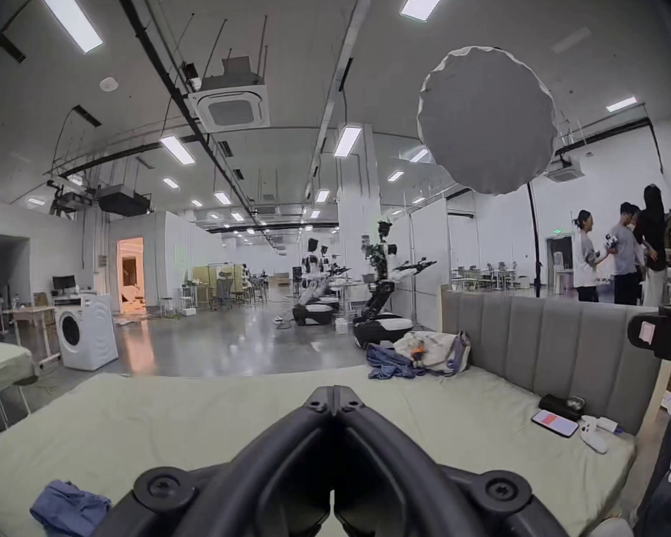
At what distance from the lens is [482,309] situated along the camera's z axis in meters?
0.961

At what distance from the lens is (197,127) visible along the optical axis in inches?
138.13

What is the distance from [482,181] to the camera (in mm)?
1186

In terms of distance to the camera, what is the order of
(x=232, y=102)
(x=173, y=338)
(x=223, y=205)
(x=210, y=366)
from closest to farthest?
(x=210, y=366) → (x=232, y=102) → (x=173, y=338) → (x=223, y=205)

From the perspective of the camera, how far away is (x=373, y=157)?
655.7 centimetres

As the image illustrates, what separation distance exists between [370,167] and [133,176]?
7.012 meters

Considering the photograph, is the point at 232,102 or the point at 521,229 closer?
the point at 232,102

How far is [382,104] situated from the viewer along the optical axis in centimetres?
540.3

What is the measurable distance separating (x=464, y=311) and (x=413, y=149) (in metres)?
7.882

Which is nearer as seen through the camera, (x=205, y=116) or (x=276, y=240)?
(x=205, y=116)

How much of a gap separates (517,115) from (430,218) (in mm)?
2338

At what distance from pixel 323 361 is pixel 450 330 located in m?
1.698

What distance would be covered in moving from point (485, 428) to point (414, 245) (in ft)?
10.909

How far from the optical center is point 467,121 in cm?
107.3

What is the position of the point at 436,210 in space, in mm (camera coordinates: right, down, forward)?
(1306, -767, 2972)

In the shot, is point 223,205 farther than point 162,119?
Yes

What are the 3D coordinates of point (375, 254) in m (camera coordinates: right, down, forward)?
(0.480, -0.171, 2.924)

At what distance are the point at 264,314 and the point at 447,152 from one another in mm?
5066

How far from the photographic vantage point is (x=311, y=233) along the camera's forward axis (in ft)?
25.291

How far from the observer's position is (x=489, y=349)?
2.935 feet

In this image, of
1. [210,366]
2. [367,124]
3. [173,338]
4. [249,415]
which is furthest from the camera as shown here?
[367,124]

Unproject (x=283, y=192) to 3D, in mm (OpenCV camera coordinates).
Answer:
(-1779, -2631, 8162)

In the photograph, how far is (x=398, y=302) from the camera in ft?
14.400
